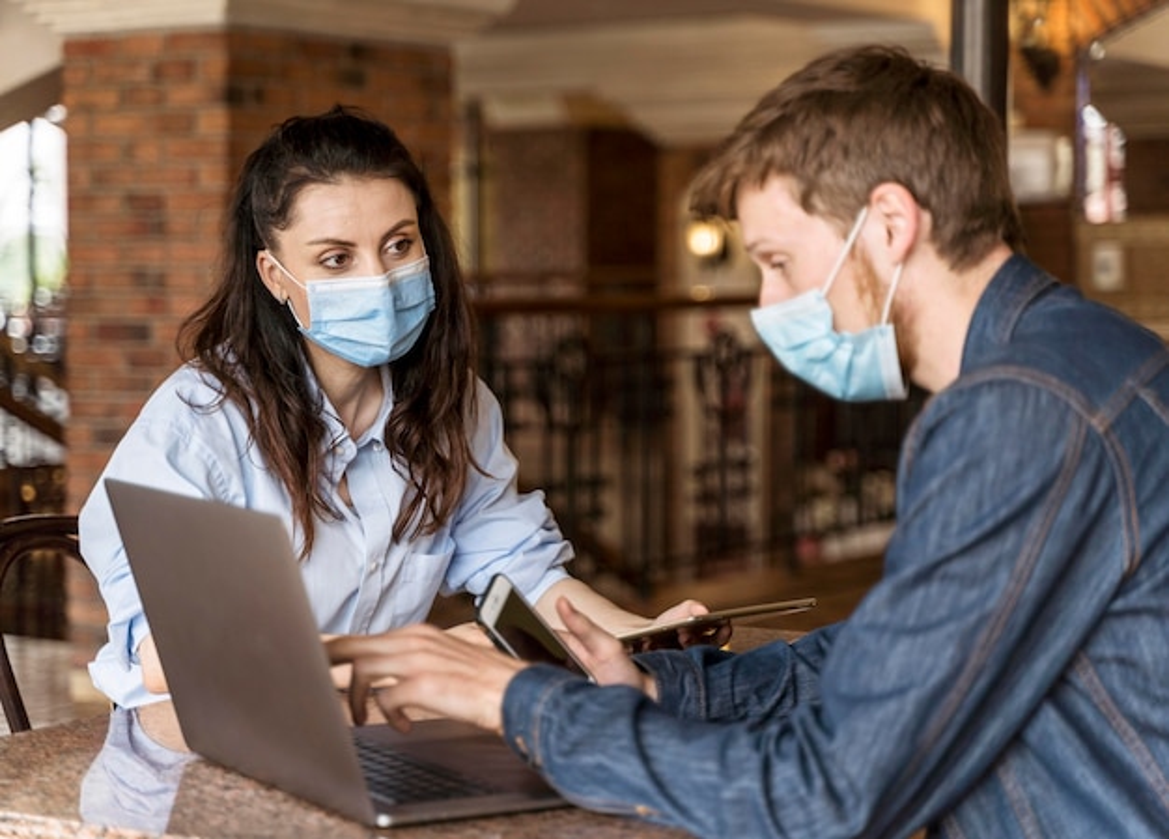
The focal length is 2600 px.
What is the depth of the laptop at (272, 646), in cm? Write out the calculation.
Opposite edges: (110, 481), (452, 820)
True size ≈ 35.0 cm
Size in pixels = √((452 - 110)² + (820 - 481)²) = 482 px
Depth = focal length · true size / size in pixels = 2600 · 35.0 / 482 = 188.8 cm
